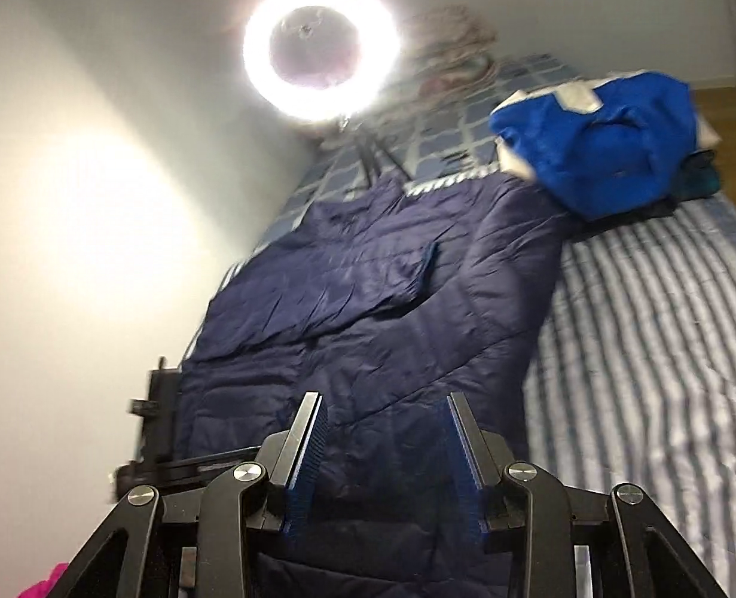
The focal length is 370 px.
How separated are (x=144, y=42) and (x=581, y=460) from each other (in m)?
1.25

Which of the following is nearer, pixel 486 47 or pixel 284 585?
pixel 284 585

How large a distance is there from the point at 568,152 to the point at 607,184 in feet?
0.21

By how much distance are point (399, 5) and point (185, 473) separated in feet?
5.25

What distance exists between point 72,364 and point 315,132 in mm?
1132

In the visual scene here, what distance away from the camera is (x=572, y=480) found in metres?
0.23

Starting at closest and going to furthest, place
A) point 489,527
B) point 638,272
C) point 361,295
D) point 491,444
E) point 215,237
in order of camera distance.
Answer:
point 489,527, point 491,444, point 638,272, point 361,295, point 215,237

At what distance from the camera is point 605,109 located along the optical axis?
0.38 metres

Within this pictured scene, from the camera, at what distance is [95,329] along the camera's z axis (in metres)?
0.55

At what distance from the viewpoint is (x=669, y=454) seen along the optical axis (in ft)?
0.65

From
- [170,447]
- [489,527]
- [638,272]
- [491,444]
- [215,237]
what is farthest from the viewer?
[215,237]

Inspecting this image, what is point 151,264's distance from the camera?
2.280 ft

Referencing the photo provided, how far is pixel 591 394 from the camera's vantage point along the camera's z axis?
27.6cm

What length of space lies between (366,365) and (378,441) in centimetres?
10.1

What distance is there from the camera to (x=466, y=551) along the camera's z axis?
22.4cm

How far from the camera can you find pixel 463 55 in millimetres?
1013

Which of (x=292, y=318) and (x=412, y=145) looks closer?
(x=292, y=318)

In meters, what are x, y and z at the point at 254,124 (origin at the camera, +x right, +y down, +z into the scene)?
(-0.379, -0.577, 1.089)

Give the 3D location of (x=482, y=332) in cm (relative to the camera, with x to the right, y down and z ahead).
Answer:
(11.3, 3.3, 35.2)

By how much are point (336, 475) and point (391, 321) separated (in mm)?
198

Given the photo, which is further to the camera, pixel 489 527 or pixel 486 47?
pixel 486 47

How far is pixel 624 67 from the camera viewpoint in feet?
3.50

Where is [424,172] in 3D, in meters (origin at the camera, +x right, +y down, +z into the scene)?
(0.125, -0.287, 0.796)
